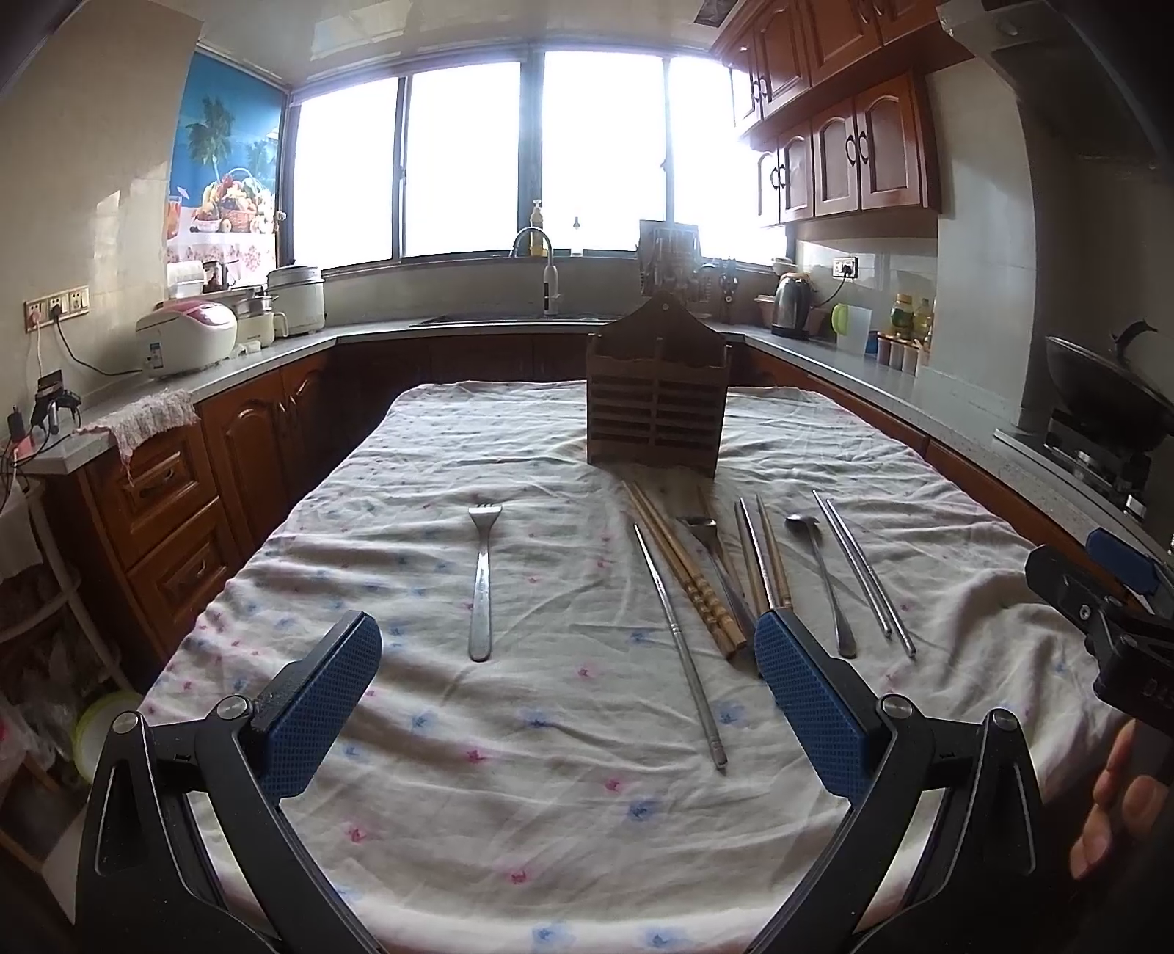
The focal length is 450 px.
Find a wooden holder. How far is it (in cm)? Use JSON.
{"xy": [657, 401], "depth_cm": 45.2}
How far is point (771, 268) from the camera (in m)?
1.866
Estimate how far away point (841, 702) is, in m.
0.064
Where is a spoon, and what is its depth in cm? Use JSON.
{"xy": [822, 579], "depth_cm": 29.7}
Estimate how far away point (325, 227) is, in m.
1.874
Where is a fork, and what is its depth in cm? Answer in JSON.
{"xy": [482, 579], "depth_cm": 30.5}
